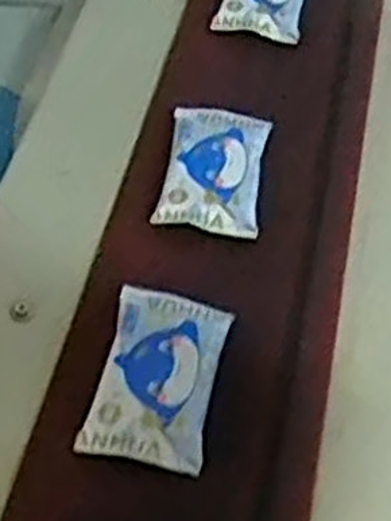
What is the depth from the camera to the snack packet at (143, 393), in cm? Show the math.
Edges: (171, 293), (134, 462)
Physical span across the line of sight ≈ 12.5 cm
Span in the image = √((171 - 134)² + (462 - 293)²) = 173 px
Focal length ≈ 930 px
Distance from the camera = focal length × physical span / span in the image = 930 × 12.5 / 173 = 67.2 cm
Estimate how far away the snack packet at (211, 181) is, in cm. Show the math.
Edges: (224, 110), (203, 232)
Physical span across the line of sight ≈ 10.7 cm
Span in the image = √((224 - 203)² + (232 - 110)²) = 124 px
Distance from the camera = focal length × physical span / span in the image = 930 × 10.7 / 124 = 80.2 cm
